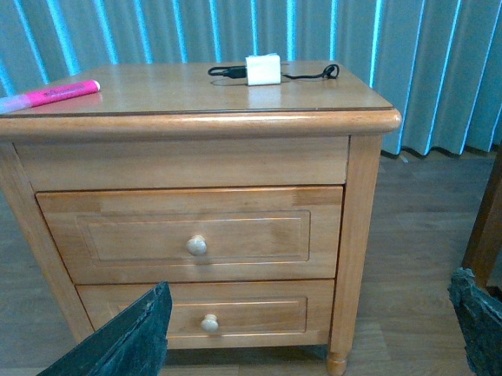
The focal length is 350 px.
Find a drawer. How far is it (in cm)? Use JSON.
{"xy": [254, 234], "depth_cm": 44.7}
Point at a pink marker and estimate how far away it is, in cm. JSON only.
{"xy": [61, 93], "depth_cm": 42.0}
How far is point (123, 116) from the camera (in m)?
0.363
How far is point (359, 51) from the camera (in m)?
1.294
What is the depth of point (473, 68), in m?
1.295
